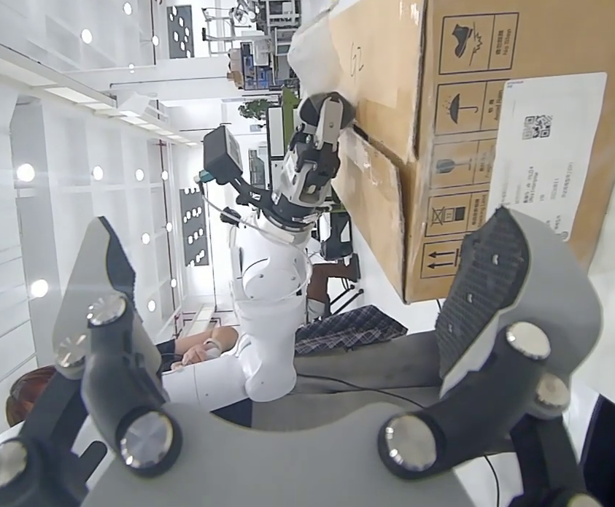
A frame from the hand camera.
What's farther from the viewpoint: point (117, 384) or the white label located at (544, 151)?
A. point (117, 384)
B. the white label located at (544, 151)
B
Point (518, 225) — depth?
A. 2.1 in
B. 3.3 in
B
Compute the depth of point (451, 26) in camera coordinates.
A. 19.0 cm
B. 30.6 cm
A
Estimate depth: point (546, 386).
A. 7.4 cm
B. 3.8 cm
A
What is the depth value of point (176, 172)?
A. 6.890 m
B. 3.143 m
A
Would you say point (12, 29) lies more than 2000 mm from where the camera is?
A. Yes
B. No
A
